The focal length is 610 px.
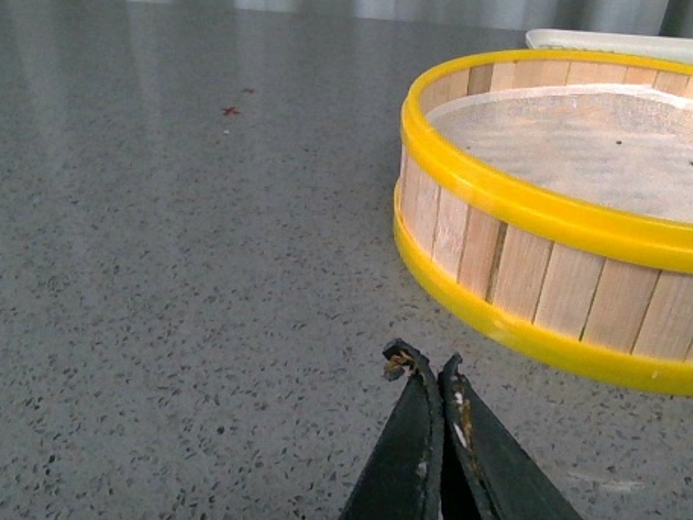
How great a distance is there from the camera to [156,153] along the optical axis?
0.376m

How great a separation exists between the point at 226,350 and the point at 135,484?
0.200 feet

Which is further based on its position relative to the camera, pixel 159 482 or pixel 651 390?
pixel 651 390

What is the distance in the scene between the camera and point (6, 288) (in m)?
0.258

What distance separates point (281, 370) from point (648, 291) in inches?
5.12

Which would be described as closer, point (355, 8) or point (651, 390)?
point (651, 390)

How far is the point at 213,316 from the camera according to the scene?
0.809 ft

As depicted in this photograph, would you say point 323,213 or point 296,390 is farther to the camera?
point 323,213

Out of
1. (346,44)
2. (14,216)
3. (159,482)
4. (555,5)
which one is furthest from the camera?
(555,5)

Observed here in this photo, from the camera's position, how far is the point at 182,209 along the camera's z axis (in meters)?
0.319

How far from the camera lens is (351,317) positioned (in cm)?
24.8

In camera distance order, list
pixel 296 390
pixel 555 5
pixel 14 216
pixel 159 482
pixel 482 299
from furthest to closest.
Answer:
pixel 555 5 → pixel 14 216 → pixel 482 299 → pixel 296 390 → pixel 159 482

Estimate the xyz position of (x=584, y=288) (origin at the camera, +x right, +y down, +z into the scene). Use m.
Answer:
(0.082, 0.010, 0.205)

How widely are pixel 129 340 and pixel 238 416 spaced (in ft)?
0.194

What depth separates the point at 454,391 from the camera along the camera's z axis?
0.293 ft

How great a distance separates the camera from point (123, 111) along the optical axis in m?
0.436

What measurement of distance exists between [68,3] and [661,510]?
2.603 feet

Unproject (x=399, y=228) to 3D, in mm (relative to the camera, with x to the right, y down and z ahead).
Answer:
(25, -15, 281)

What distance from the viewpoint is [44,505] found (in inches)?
6.92

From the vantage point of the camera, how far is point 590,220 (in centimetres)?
19.3

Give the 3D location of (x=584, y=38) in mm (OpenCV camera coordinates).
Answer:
(264, -245, 658)

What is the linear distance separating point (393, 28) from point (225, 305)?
0.533 meters

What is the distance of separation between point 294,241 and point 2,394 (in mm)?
138
